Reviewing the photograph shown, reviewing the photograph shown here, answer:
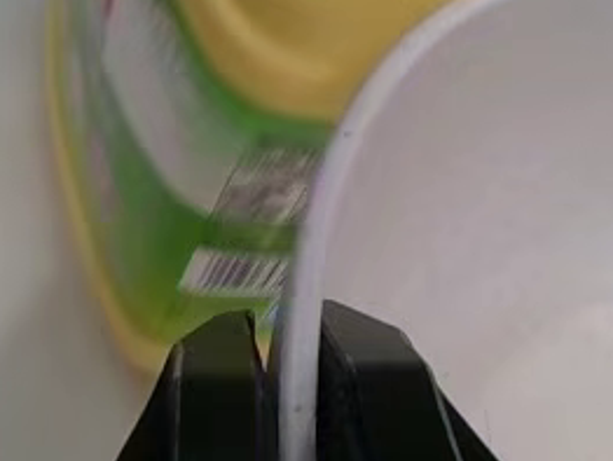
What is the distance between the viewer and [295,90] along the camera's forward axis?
0.13 metres

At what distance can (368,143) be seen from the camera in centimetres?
9.3

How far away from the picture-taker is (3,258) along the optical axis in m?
0.24

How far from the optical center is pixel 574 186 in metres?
0.14

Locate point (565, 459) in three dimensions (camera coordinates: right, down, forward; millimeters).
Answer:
(38, 34, 138)

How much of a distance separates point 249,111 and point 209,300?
0.07m

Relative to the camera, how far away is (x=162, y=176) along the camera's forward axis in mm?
162

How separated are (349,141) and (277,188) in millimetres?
66

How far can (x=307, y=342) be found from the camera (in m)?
0.08

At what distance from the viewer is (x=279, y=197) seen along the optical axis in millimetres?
157

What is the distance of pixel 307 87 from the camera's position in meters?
0.13

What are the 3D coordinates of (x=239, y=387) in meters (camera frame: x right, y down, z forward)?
(-0.005, 0.012, 0.072)

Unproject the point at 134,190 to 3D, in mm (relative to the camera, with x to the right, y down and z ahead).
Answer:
(-33, -8, 175)

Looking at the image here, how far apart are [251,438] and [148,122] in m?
0.10

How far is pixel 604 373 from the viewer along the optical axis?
143 millimetres
